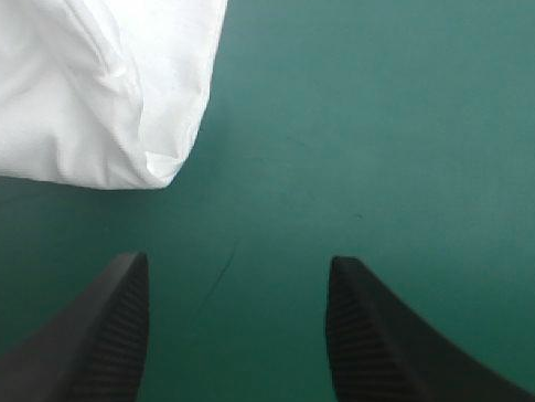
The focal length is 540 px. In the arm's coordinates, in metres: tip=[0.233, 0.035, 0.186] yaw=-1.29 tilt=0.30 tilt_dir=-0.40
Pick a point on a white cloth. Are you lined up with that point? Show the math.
White cloth: pixel (51, 38)
Where the gripper would land: (185, 193)
Gap right in the picture ≈ -0.048 m
Gap up in the picture ≈ 0.060 m
Picture right, in the arm's axes = (cos(yaw), sin(yaw)) = (cos(-1.29), sin(-1.29)) = (0.277, -0.961)
Picture up, in the arm's axes = (-sin(yaw), cos(yaw)) = (0.961, 0.277)
Move = gap right × picture right + gap up × picture up = -0.048 × (0.277, -0.961) + 0.060 × (0.961, 0.277) = (0.044, 0.063) m
Goal = tip + move = (0.233, 0.035) + (0.044, 0.063) = (0.277, 0.098) m
Distance to move = √(0.044² + 0.063²) = 0.077 m
Lined up (within 0.02 m)? 0.077 ≥ 0.02, so no
